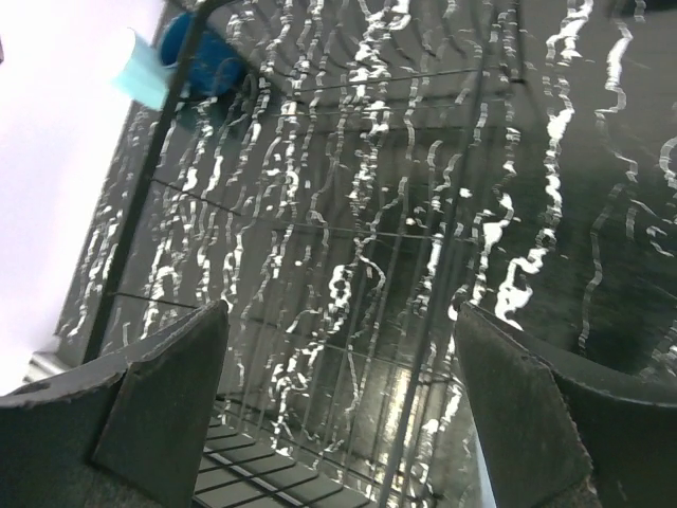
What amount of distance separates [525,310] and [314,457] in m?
0.240

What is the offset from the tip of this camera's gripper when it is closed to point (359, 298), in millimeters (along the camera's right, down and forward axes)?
(18, 21, 268)

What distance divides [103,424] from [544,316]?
32.8 centimetres

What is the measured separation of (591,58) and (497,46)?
0.088 metres

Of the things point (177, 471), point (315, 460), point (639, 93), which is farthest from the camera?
point (315, 460)

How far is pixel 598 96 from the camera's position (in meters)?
0.349

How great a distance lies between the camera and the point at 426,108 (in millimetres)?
431

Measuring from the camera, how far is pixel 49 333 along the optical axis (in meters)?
0.717

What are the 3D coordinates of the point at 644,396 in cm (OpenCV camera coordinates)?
(4.9, 2.3, 6.7)

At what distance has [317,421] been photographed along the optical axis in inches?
16.06

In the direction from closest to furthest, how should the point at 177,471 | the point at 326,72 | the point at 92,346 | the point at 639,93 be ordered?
the point at 177,471, the point at 639,93, the point at 92,346, the point at 326,72

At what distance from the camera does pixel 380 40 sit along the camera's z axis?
48.7cm

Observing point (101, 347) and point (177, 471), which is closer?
point (177, 471)

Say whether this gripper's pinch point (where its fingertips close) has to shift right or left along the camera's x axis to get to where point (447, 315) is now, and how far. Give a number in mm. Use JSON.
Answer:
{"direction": "right", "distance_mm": 95}

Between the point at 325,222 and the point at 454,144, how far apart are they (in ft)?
0.519

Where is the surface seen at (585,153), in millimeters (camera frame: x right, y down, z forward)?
(203, -87, 342)

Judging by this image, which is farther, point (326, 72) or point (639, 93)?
point (326, 72)

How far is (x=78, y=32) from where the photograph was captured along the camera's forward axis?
0.699m

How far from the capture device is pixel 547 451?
0.082 metres

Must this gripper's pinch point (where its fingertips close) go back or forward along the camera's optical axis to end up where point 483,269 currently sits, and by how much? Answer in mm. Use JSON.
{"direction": "forward", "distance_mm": 213}

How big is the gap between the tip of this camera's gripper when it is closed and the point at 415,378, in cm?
24.0

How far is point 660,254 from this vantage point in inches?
11.80

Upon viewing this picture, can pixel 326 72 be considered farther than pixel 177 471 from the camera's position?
Yes

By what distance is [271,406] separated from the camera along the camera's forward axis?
0.440m

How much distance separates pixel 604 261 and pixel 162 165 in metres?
0.611

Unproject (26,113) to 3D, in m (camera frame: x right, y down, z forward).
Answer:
(-0.505, -0.231, 0.655)

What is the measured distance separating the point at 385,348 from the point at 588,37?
33.4 cm
